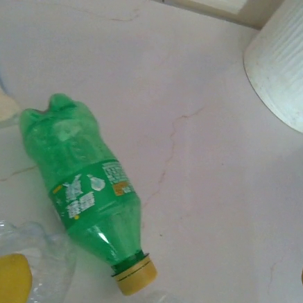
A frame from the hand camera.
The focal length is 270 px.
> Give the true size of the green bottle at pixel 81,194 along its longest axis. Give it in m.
0.149 meters
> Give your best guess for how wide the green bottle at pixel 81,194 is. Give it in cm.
5.5 centimeters
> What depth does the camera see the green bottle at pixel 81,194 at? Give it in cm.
18.6 centimeters
